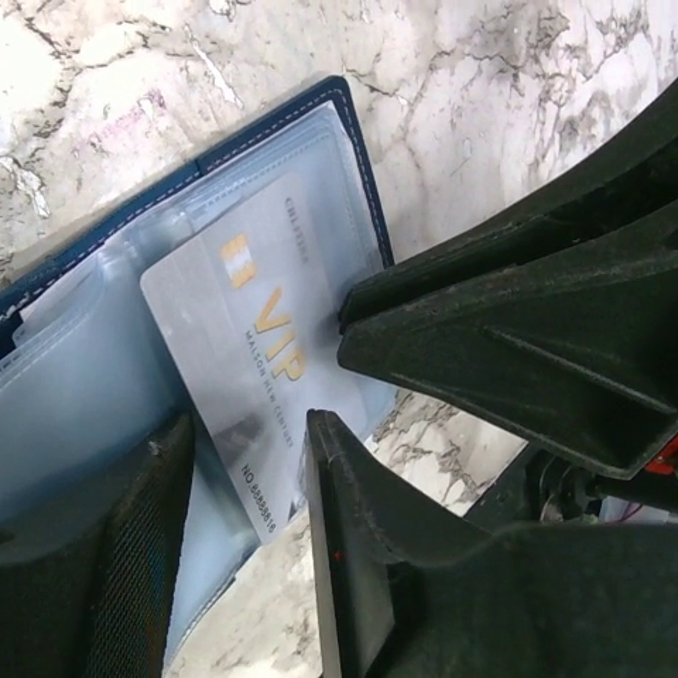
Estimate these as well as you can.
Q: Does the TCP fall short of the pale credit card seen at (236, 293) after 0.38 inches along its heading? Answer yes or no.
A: yes
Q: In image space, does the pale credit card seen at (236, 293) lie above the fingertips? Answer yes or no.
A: yes
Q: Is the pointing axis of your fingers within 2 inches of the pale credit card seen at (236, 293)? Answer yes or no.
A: yes
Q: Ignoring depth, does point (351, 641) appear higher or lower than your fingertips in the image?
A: lower
